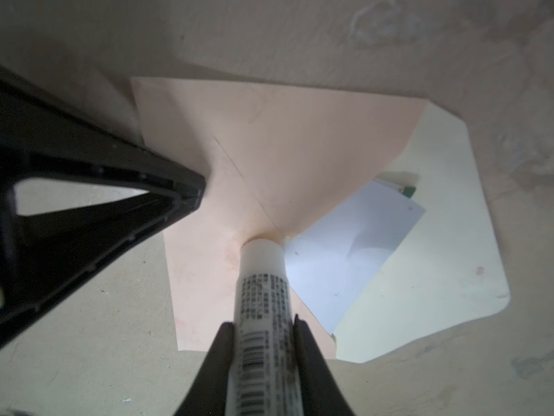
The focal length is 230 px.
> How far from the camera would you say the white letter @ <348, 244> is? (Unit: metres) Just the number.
0.124
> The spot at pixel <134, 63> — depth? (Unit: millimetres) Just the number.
83
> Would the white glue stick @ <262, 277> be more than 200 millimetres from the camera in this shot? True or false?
false
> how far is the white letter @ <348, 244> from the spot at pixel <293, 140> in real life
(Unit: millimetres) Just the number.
59
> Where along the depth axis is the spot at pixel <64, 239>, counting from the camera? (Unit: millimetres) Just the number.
75
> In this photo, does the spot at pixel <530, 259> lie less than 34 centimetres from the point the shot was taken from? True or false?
true
